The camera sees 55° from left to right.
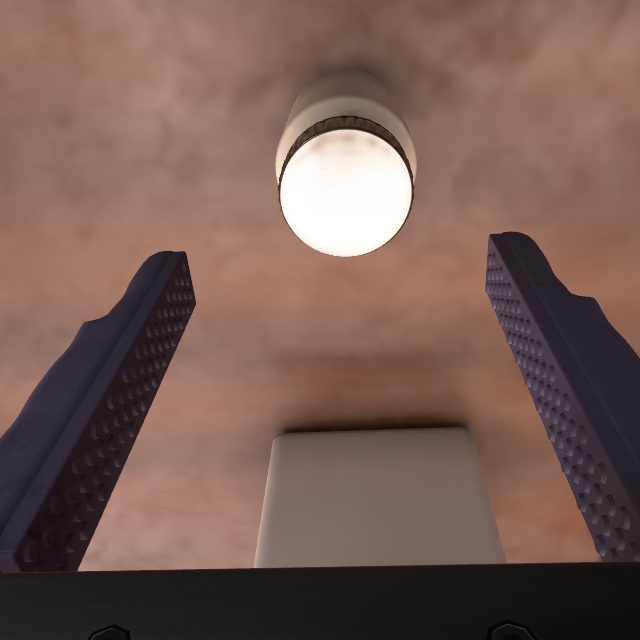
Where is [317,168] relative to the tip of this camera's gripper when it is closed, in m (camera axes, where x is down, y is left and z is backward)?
(-0.038, 0.005, -0.040)

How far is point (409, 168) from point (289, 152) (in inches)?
1.66

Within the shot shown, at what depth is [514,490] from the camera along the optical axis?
42.1cm

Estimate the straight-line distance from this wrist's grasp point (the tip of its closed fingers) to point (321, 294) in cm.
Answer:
18.3

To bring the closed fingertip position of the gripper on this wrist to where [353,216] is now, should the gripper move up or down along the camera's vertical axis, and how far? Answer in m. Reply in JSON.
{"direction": "up", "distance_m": 0.023}

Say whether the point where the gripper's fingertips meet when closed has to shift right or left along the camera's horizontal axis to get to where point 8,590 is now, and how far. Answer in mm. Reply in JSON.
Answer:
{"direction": "left", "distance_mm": 37}

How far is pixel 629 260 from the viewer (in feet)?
1.092

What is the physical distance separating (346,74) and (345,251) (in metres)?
0.097

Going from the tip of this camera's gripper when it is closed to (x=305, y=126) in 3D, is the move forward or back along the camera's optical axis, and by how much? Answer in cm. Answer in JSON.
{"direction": "forward", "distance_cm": 5.7}

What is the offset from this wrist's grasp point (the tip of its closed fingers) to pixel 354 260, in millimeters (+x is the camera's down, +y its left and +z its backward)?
(-19, -15, -171)

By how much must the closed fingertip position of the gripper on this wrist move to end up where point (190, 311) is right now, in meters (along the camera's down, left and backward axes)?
(0.011, 0.040, 0.002)

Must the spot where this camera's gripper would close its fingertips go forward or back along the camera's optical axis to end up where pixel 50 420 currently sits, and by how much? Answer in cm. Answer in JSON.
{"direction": "back", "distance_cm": 6.4}

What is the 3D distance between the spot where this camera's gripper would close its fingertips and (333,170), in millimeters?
55

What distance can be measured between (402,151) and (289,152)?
0.039 m

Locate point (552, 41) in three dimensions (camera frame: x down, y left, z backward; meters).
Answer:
(-0.128, -0.107, -0.280)

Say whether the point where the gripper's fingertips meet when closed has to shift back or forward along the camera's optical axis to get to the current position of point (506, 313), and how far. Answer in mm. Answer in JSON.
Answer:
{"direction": "back", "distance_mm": 23}

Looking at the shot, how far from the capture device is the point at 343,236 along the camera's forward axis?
0.720 ft

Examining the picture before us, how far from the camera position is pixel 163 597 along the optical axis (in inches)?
2.38

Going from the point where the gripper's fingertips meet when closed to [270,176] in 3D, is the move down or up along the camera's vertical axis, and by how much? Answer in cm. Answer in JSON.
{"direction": "up", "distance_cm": 6.1}

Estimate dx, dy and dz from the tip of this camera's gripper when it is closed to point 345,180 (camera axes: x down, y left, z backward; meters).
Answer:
(-0.034, -0.004, -0.042)
